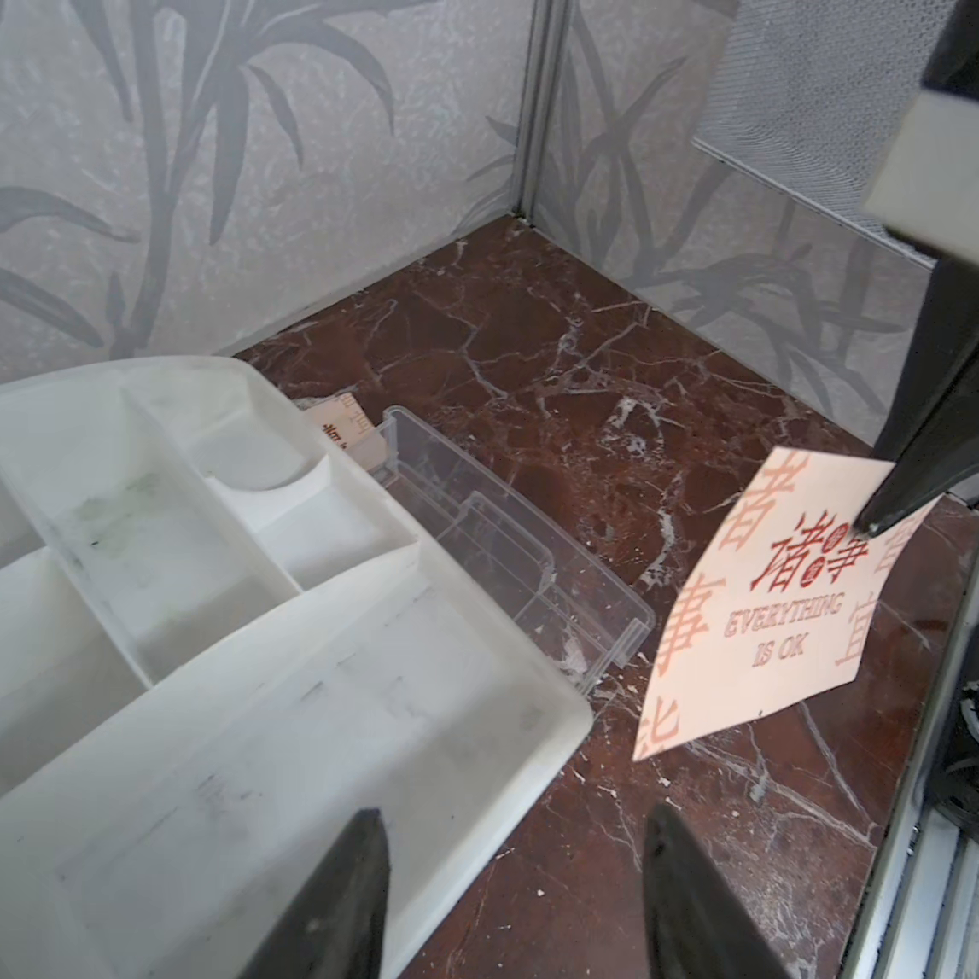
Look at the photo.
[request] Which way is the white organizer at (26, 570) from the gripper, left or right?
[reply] left
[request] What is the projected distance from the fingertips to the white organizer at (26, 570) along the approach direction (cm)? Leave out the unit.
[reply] 10.1
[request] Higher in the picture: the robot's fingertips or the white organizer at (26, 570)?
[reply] the white organizer at (26, 570)
